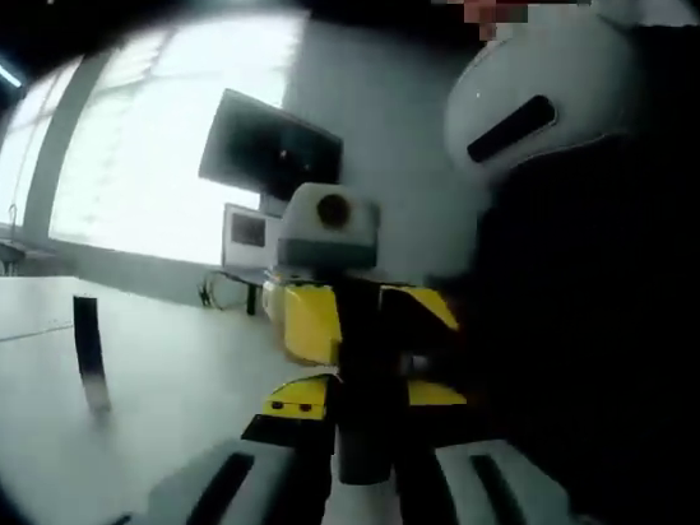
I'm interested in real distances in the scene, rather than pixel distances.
### How far are pixel (399,245) and pixel (355,263) from each other? Roughly is fine. Write numbers in words.
One hundred seven centimetres.

### How far are pixel (128,177) and pixel (194,153) from each other? Roughly is fine. Write numbers in words.
Forty-eight centimetres.

### How far are pixel (402,151) and pixel (225,65) from each other? Roughly is fine. Write numbers in words.
One hundred twenty-seven centimetres.

### Check: pixel (355,263) nearer than 27 centimetres to camera? Reply YES or NO.
YES.

